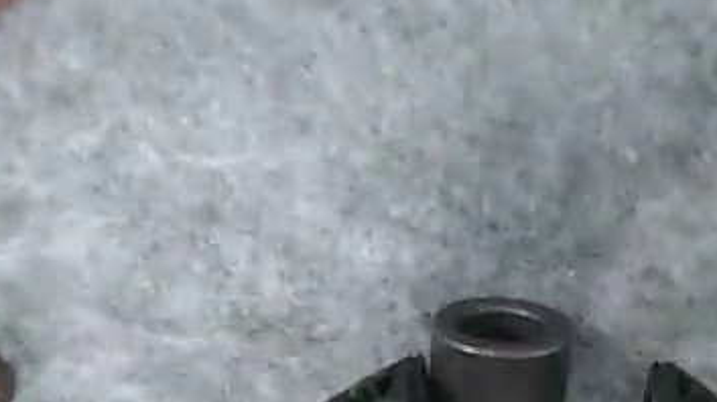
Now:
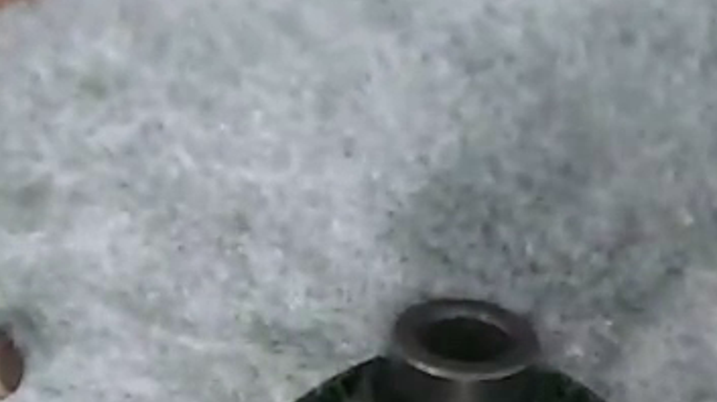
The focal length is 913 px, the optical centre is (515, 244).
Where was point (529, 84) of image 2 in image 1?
[464, 45]
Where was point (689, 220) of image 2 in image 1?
[633, 157]
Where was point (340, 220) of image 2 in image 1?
[304, 199]
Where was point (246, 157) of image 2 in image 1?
[208, 147]
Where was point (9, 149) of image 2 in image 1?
out of view
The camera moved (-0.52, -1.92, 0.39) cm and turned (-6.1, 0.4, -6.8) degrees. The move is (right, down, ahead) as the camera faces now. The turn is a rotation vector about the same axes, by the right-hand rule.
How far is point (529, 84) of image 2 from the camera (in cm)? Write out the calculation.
Same point in image 1: (464, 45)
Lens distortion: small
Corrected for the turn = (464, 45) rotated by (6.1, -0.4, 6.8) degrees = (487, -65)
Shift in y = -65 - 84 = -149 px
Pixels from centre = -65 - 244 = -309 px
Depth = (focal length * move down - pixels from centre * move ahead) / shift = (913 * (-1.92) - (-309) * 0.39) / (-149) = (-1752.96 - (-120.51)) / (-149) = -1632.45 / (-149) = 11.0 cm
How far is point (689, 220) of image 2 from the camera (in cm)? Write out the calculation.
Same point in image 1: (633, 157)
Lens distortion: small
Corrected for the turn = (633, 157) rotated by (6.1, -0.4, 6.8) degrees = (644, 72)
Shift in y = 72 - 220 = -148 px
Pixels from centre = 72 - 244 = -172 px
Depth = (focal length * move down - pixels from centre * move ahead) / shift = (913 * (-1.92) - (-172) * 0.39) / (-148) = (-1752.96 - (-67.08)) / (-148) = -1685.88 / (-148) = 11.4 cm
